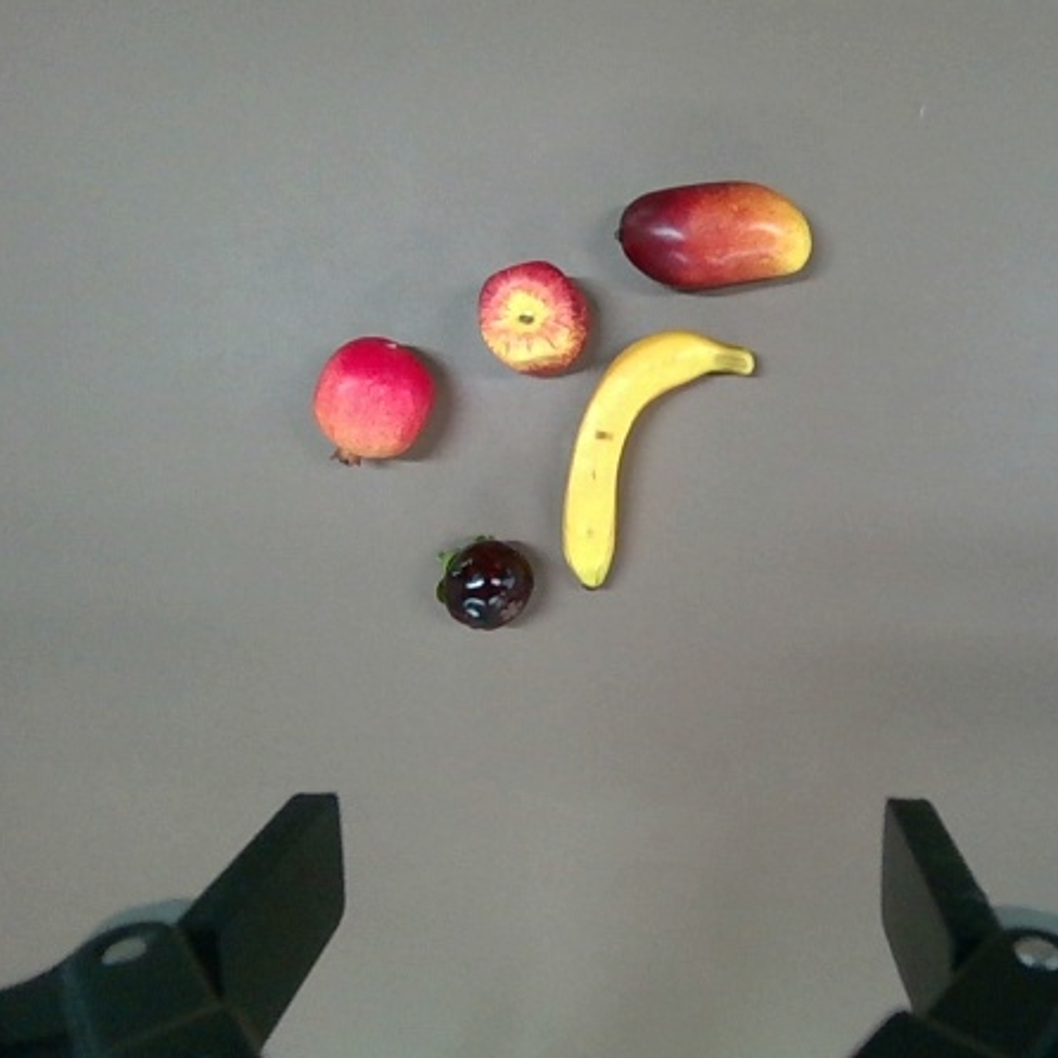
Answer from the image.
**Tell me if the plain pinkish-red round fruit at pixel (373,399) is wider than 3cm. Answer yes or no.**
Yes

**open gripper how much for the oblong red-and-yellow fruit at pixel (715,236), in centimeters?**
Close to 6.4cm.

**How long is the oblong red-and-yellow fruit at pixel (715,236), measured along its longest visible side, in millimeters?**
117mm end to end.

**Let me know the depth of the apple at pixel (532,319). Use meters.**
Looks like 0.574m.

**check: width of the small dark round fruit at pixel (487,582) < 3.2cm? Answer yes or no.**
No

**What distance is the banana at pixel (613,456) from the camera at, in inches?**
I'd estimate 23.8in.

